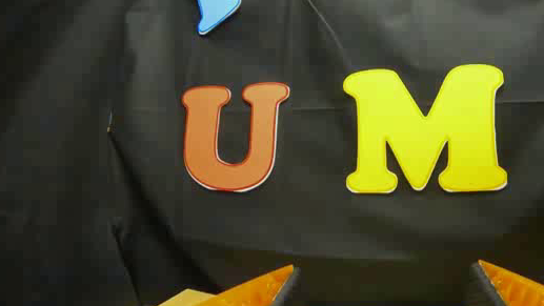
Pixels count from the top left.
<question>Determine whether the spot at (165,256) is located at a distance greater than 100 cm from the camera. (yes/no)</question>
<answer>No.</answer>
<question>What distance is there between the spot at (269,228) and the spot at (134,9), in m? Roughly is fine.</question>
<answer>0.86 m.</answer>
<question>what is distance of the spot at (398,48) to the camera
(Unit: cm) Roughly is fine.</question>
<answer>66 cm.</answer>
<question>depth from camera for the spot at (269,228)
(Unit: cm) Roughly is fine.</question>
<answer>77 cm.</answer>
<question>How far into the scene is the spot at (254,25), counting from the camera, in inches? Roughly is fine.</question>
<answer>33 in.</answer>
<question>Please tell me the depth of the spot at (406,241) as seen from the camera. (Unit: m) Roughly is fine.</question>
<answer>0.66 m.</answer>
